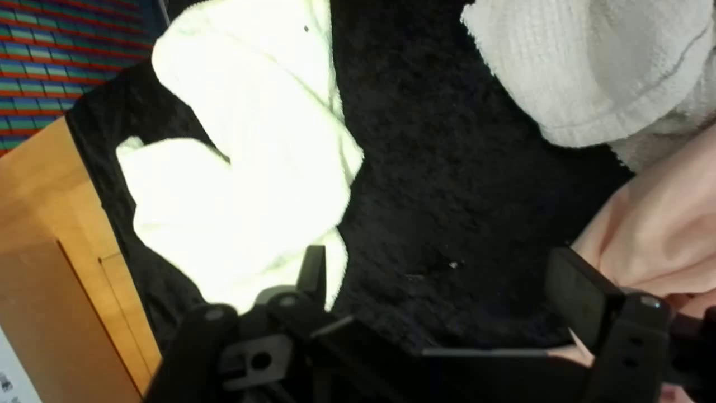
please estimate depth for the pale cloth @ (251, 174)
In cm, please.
26.9 cm
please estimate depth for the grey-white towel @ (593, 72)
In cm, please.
19.3 cm
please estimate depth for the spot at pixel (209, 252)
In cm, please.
35.6 cm
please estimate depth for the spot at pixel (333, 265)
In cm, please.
31.5 cm
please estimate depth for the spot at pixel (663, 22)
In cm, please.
17.6 cm
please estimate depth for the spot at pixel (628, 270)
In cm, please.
22.7 cm
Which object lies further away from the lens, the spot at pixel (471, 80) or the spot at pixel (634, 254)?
the spot at pixel (471, 80)
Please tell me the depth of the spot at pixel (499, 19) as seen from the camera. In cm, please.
21.5 cm
